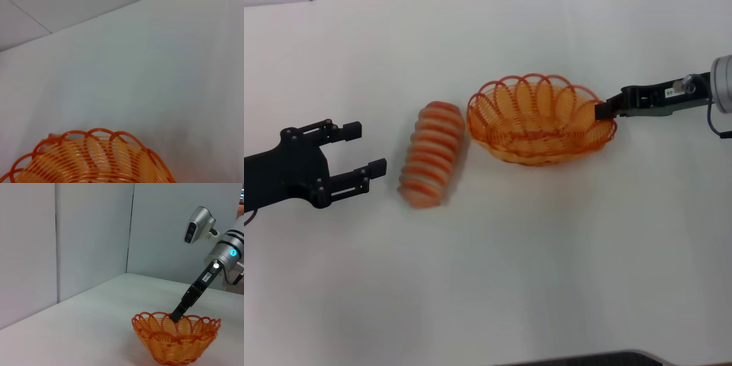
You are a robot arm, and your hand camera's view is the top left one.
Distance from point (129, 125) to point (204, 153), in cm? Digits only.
10.2
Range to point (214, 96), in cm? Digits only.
24.7
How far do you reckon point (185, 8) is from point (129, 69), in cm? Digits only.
11.8
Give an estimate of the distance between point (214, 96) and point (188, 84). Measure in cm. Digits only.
3.5
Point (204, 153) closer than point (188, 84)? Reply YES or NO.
YES
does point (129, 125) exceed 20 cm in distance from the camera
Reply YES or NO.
YES
